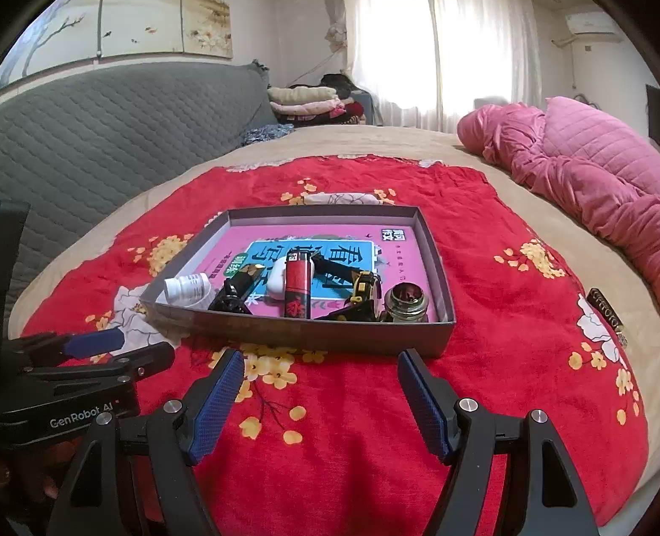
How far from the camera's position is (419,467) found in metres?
0.12

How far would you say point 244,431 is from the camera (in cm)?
14.9

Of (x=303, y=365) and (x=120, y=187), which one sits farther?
(x=120, y=187)

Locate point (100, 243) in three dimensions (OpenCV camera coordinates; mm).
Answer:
(-521, -67, 426)

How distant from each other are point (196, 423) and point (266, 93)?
2.07 metres

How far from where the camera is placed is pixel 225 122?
1.18m

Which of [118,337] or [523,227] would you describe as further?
[523,227]

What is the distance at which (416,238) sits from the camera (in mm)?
336

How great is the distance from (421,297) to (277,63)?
116.12 inches

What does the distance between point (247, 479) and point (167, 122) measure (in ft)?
3.85

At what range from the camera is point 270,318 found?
0.637ft

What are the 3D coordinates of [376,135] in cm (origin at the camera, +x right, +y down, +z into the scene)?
(24.4, -69.3, 122.2)

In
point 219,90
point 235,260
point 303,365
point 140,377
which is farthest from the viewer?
point 219,90

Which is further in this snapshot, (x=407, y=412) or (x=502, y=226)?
(x=502, y=226)

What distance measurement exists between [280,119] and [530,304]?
6.635ft

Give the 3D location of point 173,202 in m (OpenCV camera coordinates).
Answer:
(-0.387, -0.170, 0.556)

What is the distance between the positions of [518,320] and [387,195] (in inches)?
13.21

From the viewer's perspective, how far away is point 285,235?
0.37 m

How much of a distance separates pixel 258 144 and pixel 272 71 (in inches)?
67.32

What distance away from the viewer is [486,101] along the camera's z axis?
2.03m

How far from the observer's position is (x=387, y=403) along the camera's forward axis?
167mm

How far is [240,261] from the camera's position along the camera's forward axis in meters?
0.32

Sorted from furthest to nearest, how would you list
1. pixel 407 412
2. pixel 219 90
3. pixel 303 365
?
pixel 219 90 > pixel 303 365 > pixel 407 412
